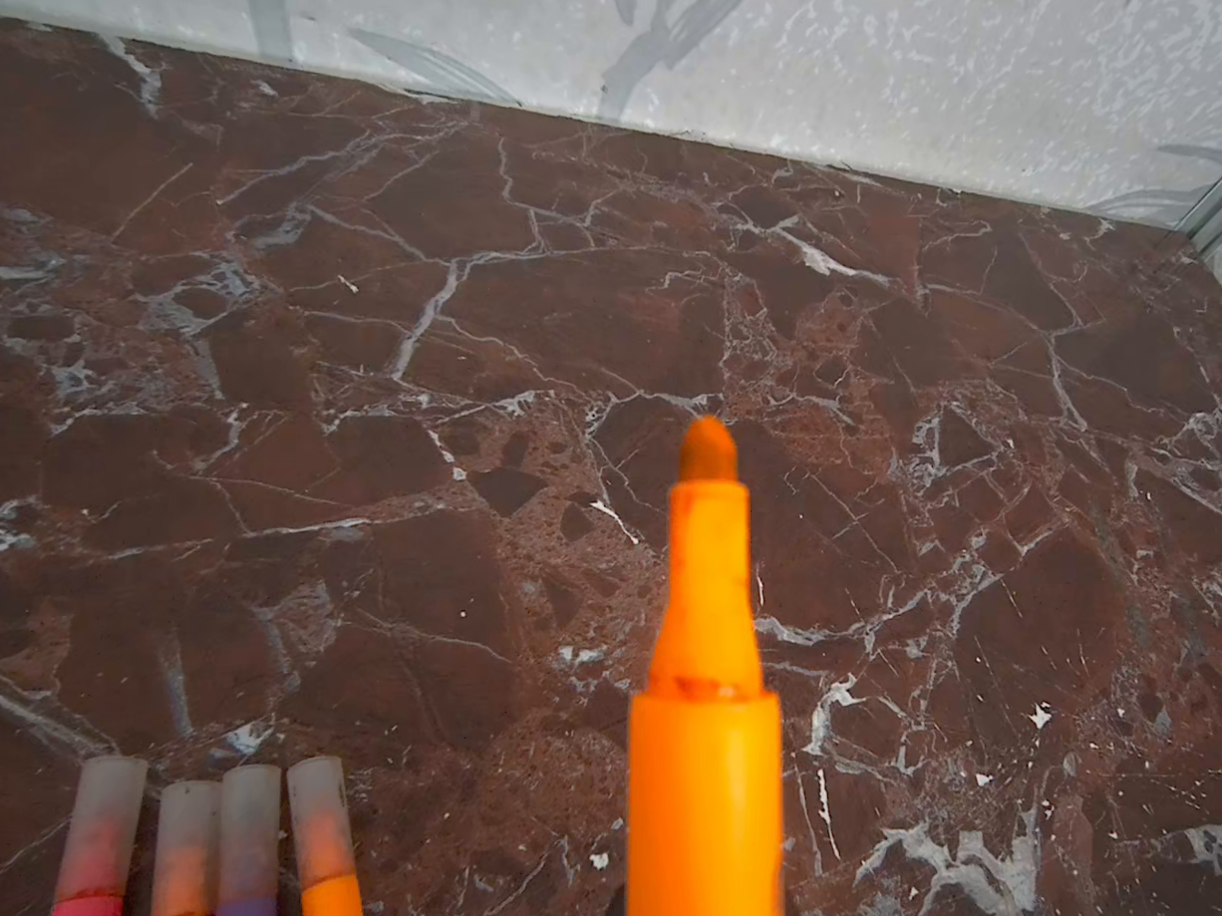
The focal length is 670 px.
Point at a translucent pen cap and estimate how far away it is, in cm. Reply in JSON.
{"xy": [96, 861], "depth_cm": 18.6}
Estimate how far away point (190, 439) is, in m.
0.263
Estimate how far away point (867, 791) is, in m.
0.278
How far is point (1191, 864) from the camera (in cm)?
31.0
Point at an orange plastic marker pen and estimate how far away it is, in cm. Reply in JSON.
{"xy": [707, 725], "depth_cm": 5.9}
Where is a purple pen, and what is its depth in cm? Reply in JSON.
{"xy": [248, 790], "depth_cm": 20.6}
